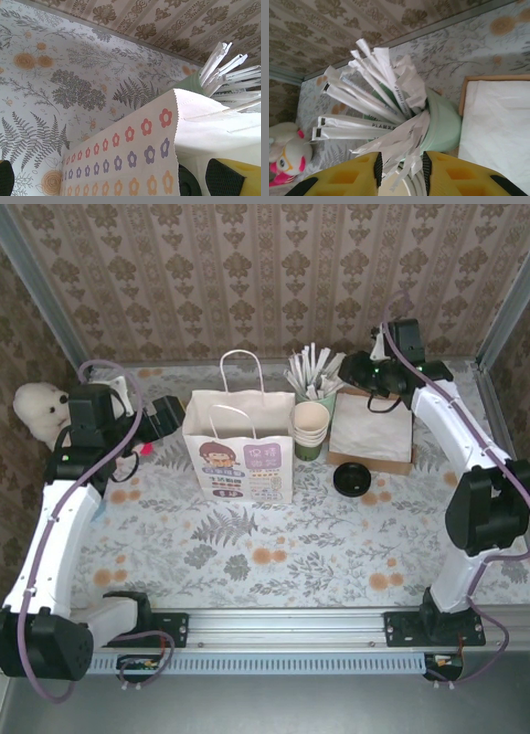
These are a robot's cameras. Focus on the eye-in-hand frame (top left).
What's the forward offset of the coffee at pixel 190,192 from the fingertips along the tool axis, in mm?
about 134 millimetres

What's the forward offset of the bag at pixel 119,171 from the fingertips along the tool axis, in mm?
about 68 millimetres

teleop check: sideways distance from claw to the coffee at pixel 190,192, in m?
right: 0.126 metres

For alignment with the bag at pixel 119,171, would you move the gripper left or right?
right

